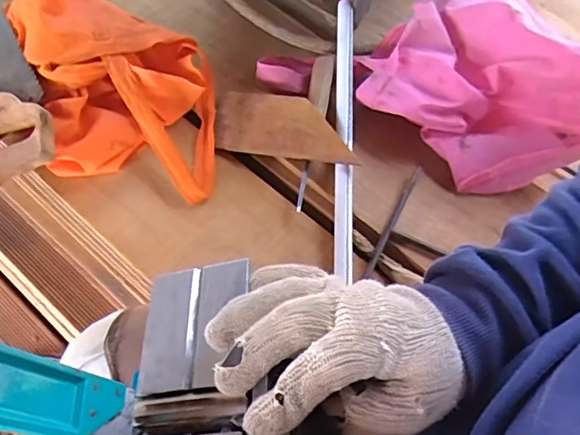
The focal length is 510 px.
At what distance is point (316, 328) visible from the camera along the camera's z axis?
0.928 ft

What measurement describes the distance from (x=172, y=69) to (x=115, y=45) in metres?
0.074

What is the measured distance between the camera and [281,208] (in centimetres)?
61.9

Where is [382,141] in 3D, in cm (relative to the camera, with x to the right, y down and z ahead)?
(11.3, -9.0, 66.3)

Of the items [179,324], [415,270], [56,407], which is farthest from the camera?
[415,270]

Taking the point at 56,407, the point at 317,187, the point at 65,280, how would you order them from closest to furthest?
the point at 56,407 → the point at 317,187 → the point at 65,280

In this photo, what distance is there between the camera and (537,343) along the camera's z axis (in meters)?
0.300

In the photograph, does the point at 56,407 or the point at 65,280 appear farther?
the point at 65,280

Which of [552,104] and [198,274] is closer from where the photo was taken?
[198,274]

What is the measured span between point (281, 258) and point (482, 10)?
393mm

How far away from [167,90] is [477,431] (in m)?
0.527

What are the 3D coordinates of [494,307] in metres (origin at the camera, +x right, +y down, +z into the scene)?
(0.124, 0.057, 0.315)

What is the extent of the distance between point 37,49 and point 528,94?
1.924 feet

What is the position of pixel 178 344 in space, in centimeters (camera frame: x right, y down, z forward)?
(-7.4, 8.4, 32.4)

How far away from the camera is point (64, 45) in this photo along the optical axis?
64.6 centimetres

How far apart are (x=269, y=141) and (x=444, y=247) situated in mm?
244

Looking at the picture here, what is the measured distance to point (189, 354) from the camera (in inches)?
12.53

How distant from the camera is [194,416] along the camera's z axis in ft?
0.946

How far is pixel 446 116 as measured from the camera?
24.81 inches

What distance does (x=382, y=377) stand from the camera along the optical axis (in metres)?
0.287

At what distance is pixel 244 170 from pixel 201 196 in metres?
0.070

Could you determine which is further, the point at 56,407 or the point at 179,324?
the point at 179,324

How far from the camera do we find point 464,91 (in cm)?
62.7
